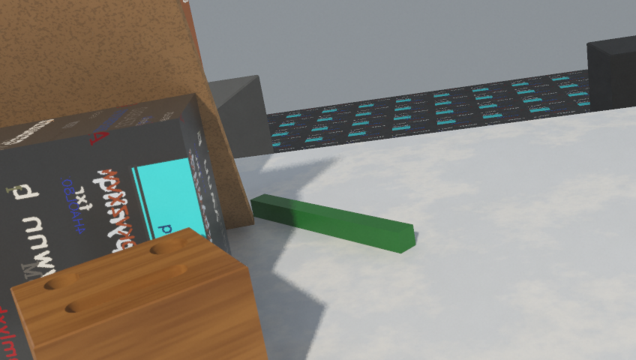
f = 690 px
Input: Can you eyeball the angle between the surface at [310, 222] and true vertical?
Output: Approx. 0 deg
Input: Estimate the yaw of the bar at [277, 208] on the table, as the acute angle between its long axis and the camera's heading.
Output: Approx. 39 deg
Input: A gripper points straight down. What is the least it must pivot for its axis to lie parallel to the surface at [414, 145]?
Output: Approx. 90 deg
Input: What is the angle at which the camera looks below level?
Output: Approx. 17 deg
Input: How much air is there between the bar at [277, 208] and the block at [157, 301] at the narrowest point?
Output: Approx. 103 mm
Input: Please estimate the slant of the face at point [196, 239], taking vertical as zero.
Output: Approx. 90 deg
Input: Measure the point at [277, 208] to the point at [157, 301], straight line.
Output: Approx. 199 mm
